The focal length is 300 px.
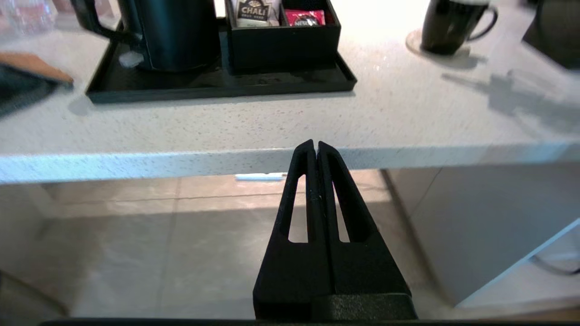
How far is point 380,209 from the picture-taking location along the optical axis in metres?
1.357

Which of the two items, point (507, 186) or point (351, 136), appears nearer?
point (351, 136)

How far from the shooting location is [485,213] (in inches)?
33.65

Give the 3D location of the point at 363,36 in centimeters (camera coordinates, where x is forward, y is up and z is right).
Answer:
(58.5, 26.6, 14.6)

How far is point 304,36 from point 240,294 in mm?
934

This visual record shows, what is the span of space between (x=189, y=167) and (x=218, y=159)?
0.121 feet

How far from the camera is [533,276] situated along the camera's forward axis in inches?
43.07

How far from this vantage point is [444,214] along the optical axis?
1.027 meters

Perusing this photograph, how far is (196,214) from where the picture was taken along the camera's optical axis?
50.10 inches

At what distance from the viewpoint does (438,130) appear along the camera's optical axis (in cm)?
40.1

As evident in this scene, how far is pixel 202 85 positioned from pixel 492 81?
0.485 metres

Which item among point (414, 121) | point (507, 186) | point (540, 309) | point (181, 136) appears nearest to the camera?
point (181, 136)

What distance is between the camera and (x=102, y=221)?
122.1 centimetres

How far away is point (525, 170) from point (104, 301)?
1355 mm

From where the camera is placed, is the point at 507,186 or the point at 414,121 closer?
the point at 414,121

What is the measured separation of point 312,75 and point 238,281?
891 mm

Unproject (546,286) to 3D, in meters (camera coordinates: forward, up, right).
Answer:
(1.075, -0.434, 0.946)

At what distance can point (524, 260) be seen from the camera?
0.764 meters

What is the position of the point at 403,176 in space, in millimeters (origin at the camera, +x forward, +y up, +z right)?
(1274, -32, 494)

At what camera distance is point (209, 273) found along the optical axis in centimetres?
111.8

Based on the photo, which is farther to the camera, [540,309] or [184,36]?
[540,309]

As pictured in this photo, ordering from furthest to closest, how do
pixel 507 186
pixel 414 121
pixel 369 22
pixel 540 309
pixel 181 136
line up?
pixel 540 309
pixel 507 186
pixel 369 22
pixel 414 121
pixel 181 136

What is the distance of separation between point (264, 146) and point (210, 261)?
92.6cm
